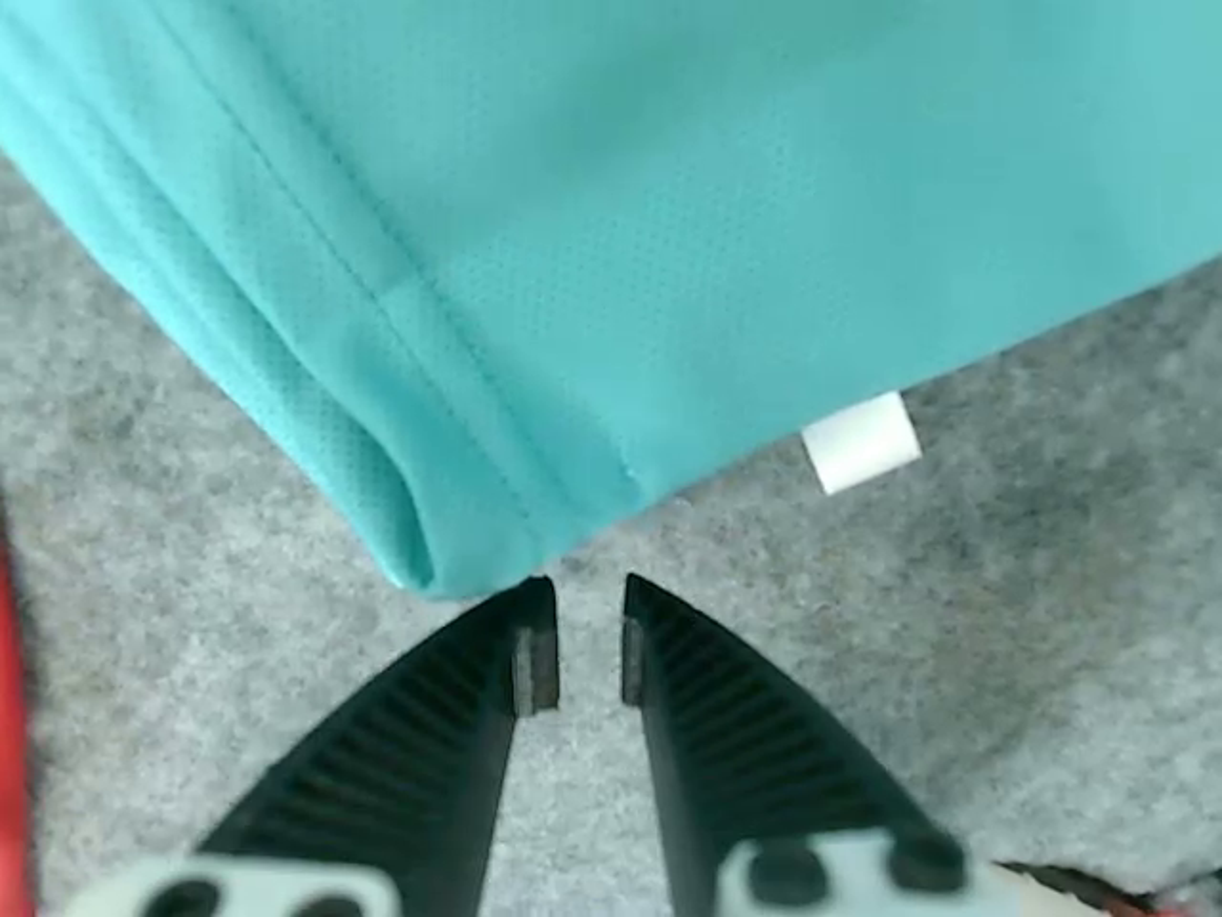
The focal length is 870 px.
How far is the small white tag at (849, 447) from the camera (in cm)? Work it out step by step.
Physical span ≈ 1.5 cm
Opposite edges: (812, 463), (911, 422)
Span in the image = √((911 − 812)² + (463 − 422)²) = 107 px
Distance from the camera = focal length × physical span / span in the image = 870 × 1.5 / 107 = 12.2 cm
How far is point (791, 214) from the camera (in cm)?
11.0
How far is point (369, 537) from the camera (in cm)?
12.3
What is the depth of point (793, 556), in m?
0.140
